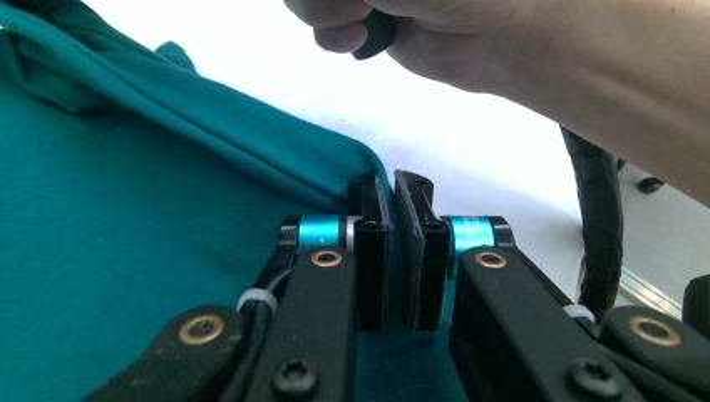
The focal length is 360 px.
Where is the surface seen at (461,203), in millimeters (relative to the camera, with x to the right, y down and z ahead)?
(60, 1, 205)

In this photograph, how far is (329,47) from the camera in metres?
0.154

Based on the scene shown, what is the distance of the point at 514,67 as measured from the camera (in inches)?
5.60

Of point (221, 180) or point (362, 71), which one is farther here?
point (362, 71)

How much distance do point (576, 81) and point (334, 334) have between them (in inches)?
5.24

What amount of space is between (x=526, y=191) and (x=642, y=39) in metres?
0.112

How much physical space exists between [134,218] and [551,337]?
15.5 cm

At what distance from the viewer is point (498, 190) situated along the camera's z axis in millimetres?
217

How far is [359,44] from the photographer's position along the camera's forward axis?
15.2 cm

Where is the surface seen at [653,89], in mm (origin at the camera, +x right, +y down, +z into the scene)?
(103, -38, 124)

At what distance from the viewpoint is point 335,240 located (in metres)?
0.087

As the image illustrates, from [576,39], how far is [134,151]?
7.43 inches

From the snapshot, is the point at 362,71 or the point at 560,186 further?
the point at 362,71

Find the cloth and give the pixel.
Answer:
(126, 252)

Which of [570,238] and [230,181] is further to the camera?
[570,238]

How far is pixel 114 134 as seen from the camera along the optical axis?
17.2 centimetres

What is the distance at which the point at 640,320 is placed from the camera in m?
0.058

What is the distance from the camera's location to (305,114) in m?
0.220
